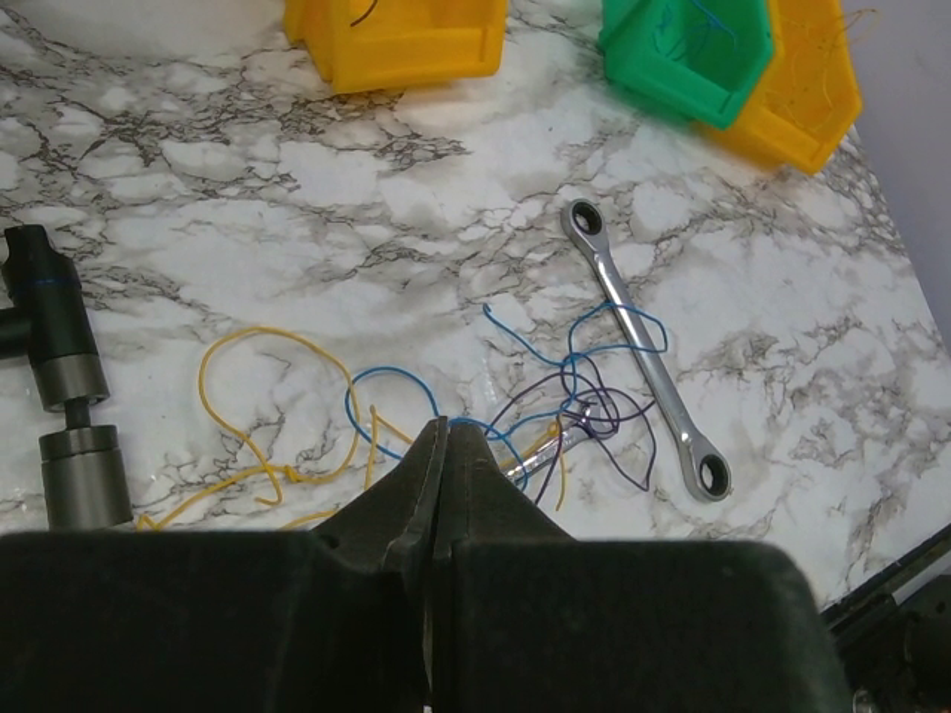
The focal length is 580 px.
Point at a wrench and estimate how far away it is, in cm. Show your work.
Location: (705, 468)
Edges: (575, 200), (718, 499)
Size in the image = √((718 - 575)² + (499 - 200)²) = 331 px
True size ≈ 23.2 cm
Depth = focal length × true size / size in the image = 580 × 23.2 / 331 = 40.7 cm
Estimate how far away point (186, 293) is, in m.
0.281
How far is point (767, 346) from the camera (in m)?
0.487
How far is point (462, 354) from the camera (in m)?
0.346
